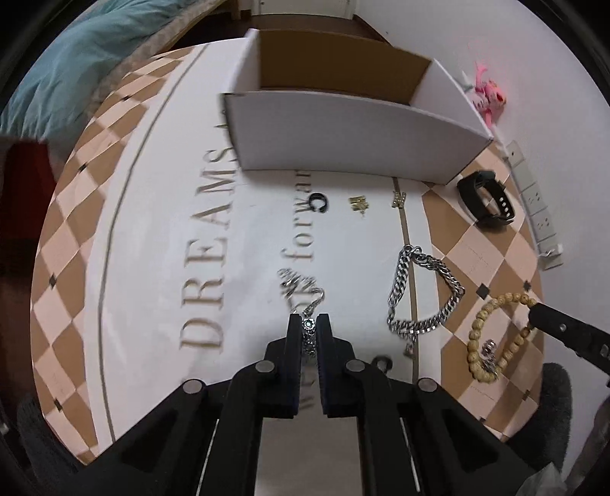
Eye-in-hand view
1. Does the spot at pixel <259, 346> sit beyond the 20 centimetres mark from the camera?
no
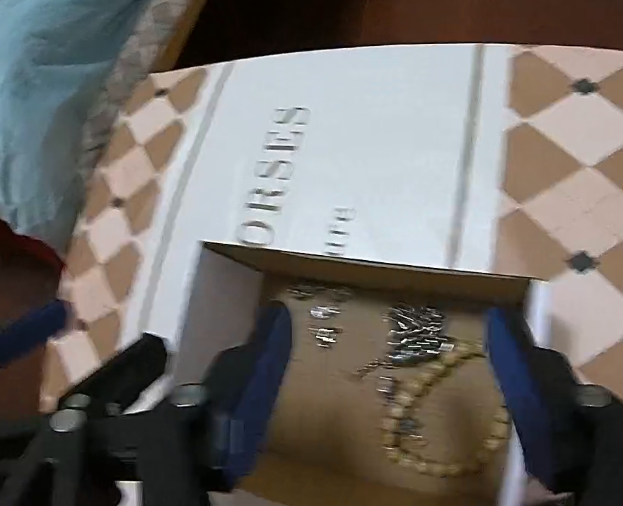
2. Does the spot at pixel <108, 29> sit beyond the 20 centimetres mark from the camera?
yes
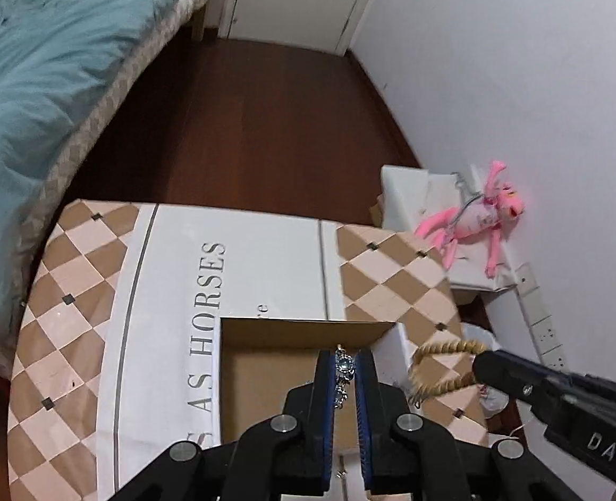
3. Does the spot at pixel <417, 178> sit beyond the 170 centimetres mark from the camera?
no
